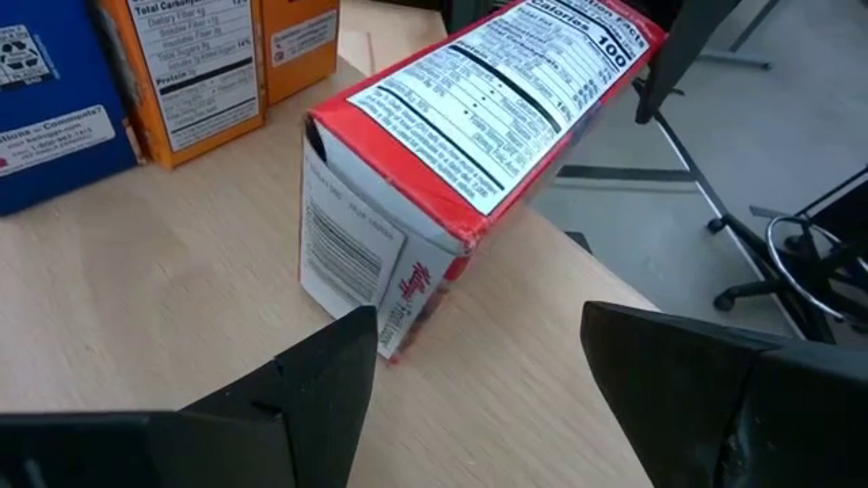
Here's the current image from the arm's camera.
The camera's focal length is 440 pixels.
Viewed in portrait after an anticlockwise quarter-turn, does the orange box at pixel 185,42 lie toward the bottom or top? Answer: Bottom.
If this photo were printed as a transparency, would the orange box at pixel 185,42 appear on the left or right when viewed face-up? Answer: Left.
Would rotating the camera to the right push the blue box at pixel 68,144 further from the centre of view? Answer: Yes.
